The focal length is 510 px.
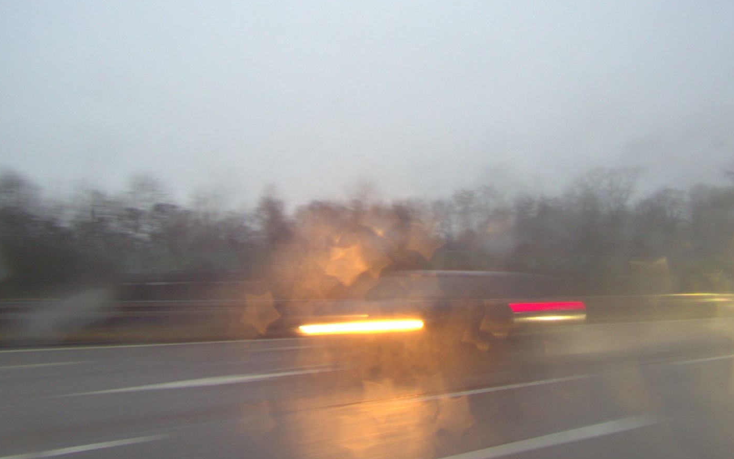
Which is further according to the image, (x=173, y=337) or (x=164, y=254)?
(x=164, y=254)

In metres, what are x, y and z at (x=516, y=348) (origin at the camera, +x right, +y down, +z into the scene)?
(2.50, 1.91, 8.66)

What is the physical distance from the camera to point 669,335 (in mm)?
11541

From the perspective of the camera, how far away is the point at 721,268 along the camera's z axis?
20036 mm

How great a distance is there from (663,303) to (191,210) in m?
33.2

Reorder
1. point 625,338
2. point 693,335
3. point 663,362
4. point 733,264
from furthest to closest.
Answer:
point 733,264
point 693,335
point 625,338
point 663,362

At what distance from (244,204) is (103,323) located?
3145 cm

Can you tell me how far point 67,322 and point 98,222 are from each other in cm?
2966

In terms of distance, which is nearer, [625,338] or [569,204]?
[625,338]

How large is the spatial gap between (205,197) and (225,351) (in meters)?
34.7

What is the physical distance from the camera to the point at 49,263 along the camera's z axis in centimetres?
2442

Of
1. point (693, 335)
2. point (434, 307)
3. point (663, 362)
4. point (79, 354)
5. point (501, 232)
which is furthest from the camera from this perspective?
point (501, 232)

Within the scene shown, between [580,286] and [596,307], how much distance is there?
1286 millimetres

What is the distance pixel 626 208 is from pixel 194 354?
3659cm

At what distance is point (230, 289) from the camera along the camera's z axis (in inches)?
422

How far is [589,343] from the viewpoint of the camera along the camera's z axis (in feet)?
31.5

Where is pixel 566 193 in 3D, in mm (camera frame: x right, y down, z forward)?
(15004, -2548, 40003)

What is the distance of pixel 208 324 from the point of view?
1073 centimetres

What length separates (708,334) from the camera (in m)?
11.7

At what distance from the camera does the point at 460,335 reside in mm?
7774

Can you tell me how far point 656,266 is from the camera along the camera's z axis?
59.7 ft

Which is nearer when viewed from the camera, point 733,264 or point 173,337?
point 173,337

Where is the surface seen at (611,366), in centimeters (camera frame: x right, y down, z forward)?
(364, 197, 776)
